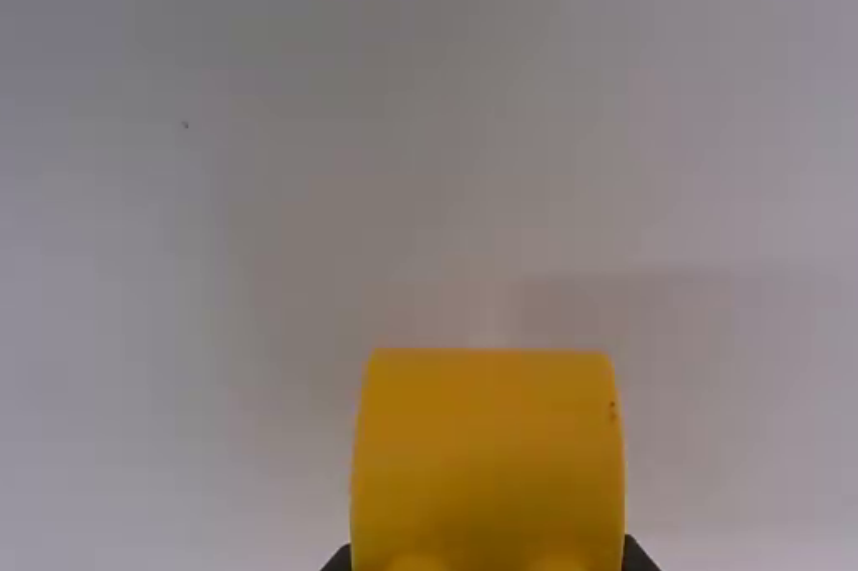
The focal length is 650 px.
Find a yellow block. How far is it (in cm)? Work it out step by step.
Position in the image: (488, 500)
Opposite edges: (352, 541), (622, 541)
Size in the image = 622 - 352 = 270 px
Physical size ~ 3.1 cm
Depth = focal length * physical size / size in the image = 650 * 3.1 / 270 = 7.5 cm
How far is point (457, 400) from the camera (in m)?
0.08
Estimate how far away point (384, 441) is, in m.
0.07
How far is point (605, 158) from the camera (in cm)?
10.7
